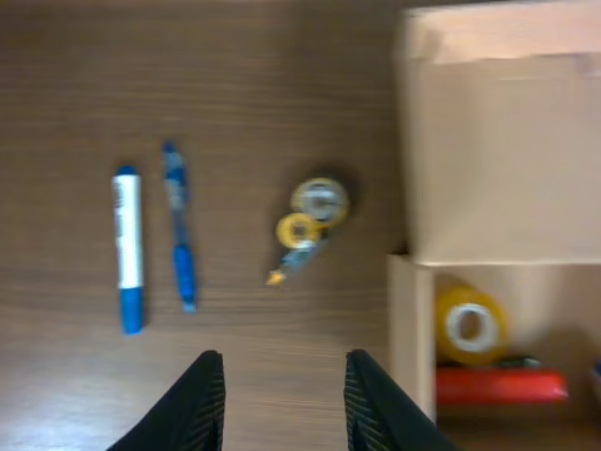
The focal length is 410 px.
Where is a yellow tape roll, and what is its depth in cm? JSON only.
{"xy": [471, 317], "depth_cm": 31.1}
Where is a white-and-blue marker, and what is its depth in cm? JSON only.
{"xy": [127, 179], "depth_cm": 33.1}
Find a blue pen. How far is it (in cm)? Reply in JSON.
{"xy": [173, 162], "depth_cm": 33.9}
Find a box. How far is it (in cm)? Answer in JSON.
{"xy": [546, 82], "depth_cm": 24.4}
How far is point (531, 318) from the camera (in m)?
0.315
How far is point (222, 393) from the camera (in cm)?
9.3
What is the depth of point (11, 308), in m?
0.357
